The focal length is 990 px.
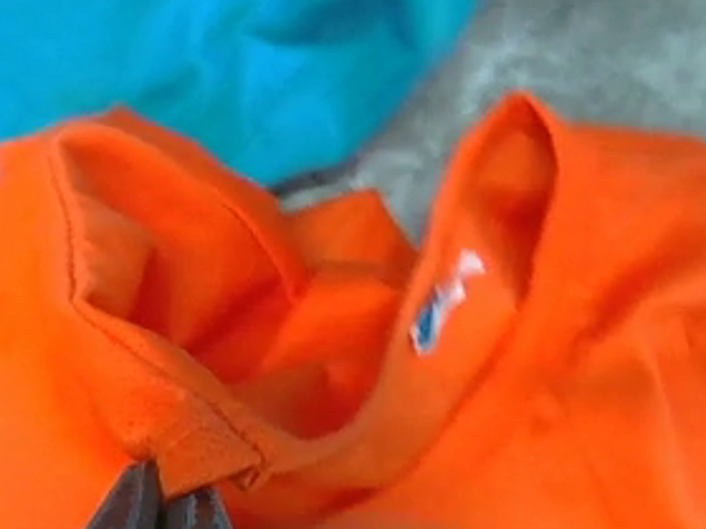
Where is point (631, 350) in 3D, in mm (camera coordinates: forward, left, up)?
(260, -69, -22)

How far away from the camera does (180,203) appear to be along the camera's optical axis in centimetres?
25.3

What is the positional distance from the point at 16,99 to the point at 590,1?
21.0cm

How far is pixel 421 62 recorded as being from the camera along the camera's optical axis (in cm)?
29.7

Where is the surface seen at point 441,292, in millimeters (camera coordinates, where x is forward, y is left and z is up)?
(249, -21, -7)

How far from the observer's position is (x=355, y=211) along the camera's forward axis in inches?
12.35

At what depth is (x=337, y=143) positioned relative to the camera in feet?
1.041

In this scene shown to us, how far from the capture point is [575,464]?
0.260 m

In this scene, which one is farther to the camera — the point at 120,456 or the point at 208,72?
the point at 208,72

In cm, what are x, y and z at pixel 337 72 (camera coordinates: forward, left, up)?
(31.0, 0.5, 5.8)

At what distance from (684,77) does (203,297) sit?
0.226 metres

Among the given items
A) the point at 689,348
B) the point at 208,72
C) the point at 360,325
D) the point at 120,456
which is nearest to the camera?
the point at 120,456

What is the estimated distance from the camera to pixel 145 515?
116 mm

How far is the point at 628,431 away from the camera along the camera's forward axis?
0.858 ft

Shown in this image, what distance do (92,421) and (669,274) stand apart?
0.172m

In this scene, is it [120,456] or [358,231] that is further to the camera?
[358,231]

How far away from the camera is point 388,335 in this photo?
254 millimetres

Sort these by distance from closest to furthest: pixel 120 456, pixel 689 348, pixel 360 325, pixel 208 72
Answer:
pixel 120 456 → pixel 360 325 → pixel 689 348 → pixel 208 72

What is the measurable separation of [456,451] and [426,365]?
2.3 cm

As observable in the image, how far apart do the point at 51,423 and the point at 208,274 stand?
102 millimetres

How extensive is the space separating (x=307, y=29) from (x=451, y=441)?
0.133 m

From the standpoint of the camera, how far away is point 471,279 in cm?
25.0

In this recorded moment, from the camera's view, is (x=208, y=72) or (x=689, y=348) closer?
(x=689, y=348)
